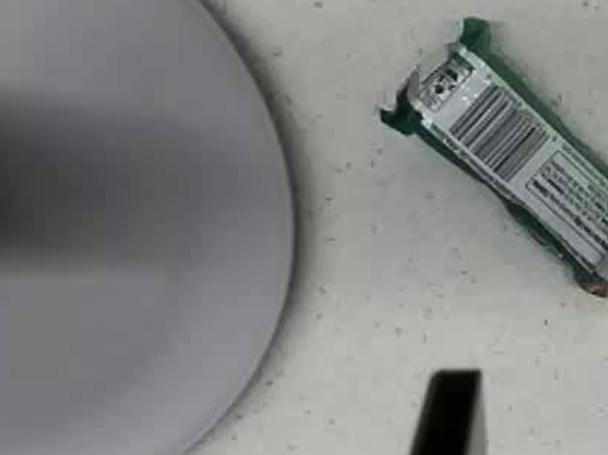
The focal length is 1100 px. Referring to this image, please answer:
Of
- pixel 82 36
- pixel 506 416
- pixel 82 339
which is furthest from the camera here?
pixel 506 416

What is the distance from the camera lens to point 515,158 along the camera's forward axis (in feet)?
1.357

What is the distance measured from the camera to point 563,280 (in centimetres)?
46.7

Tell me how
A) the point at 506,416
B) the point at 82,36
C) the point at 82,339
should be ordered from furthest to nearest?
the point at 506,416 → the point at 82,339 → the point at 82,36

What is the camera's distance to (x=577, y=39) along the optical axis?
42.5cm

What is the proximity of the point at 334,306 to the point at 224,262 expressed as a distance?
50 mm

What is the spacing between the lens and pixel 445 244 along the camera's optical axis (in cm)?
45.7

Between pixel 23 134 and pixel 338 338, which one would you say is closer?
pixel 23 134

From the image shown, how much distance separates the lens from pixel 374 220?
451 millimetres

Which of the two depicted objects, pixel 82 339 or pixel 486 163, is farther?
pixel 82 339

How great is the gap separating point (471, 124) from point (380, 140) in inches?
1.69

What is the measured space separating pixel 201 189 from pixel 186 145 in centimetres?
1.8

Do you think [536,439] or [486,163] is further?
[536,439]

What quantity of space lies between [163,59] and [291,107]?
0.049 meters

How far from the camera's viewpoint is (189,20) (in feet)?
1.328

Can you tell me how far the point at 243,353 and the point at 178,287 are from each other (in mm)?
36

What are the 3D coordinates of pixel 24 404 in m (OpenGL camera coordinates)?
(-0.106, -0.070, -0.468)

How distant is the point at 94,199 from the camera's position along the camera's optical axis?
43.6 centimetres

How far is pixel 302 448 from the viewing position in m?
0.491

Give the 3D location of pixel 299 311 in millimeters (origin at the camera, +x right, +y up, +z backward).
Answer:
(-1, -35, -464)

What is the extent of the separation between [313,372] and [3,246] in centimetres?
12.7

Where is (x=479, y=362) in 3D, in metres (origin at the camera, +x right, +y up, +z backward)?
(0.076, -0.059, -0.480)

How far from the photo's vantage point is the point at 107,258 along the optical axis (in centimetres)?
44.5
